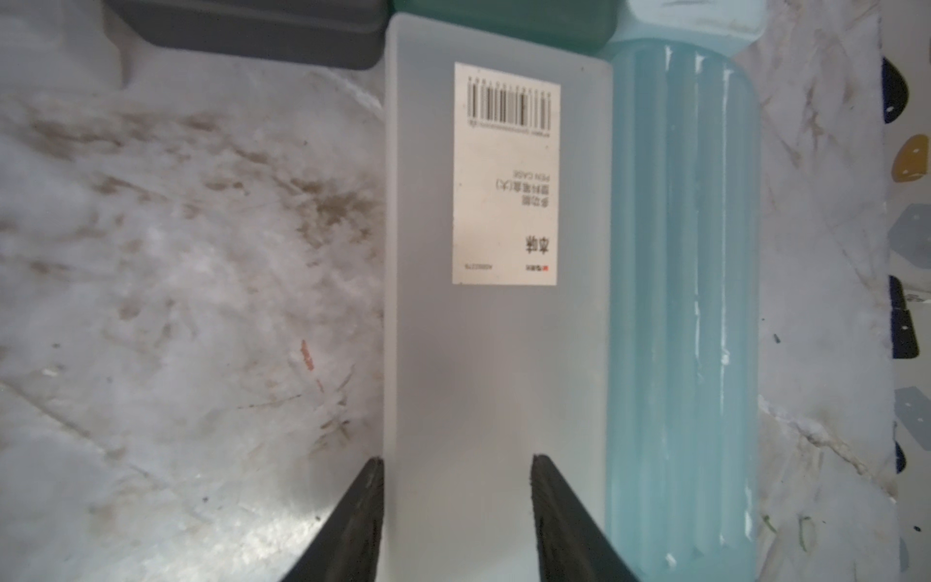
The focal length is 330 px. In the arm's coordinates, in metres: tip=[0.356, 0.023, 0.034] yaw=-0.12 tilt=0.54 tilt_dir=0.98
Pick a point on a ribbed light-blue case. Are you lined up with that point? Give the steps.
Ribbed light-blue case: pixel (681, 301)
Spot straight below the gripper: (445, 443)
Error right in the picture ~ 0.085 m
Error up in the picture ~ 0.048 m
Picture right, in the arm's axes = (cos(yaw), sin(yaw)) = (cos(-0.12), sin(-0.12)) = (0.993, -0.120)
Picture up, in the arm's axes = (-sin(yaw), cos(yaw)) = (0.120, 0.993)
Move = error right * picture right + error up * picture up = 0.085 * (0.993, -0.120) + 0.048 * (0.120, 0.993) = (0.090, 0.037) m
Goal = tip + move = (0.356, 0.023) + (0.090, 0.037) = (0.446, 0.060) m
Length of the move = sqrt(0.090**2 + 0.037**2) = 0.097 m
Lined up (within 0.02 m)? 0.097 >= 0.02, so no
